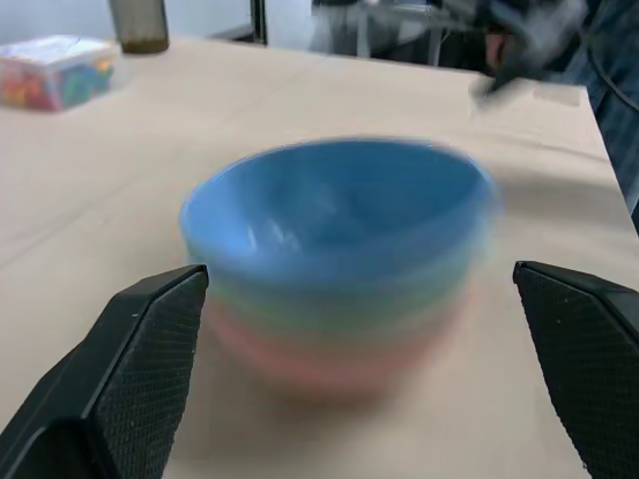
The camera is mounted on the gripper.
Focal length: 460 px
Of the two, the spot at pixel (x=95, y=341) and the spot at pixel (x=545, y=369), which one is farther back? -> the spot at pixel (x=545, y=369)
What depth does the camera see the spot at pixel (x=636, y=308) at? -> 0.071m
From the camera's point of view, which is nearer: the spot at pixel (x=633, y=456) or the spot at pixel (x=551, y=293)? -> the spot at pixel (x=633, y=456)
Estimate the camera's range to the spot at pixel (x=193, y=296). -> 0.095m
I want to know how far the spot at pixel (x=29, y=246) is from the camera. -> 0.320m
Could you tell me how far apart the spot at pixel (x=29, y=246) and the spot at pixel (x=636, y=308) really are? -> 0.357m
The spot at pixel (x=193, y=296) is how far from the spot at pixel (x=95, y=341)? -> 0.029m
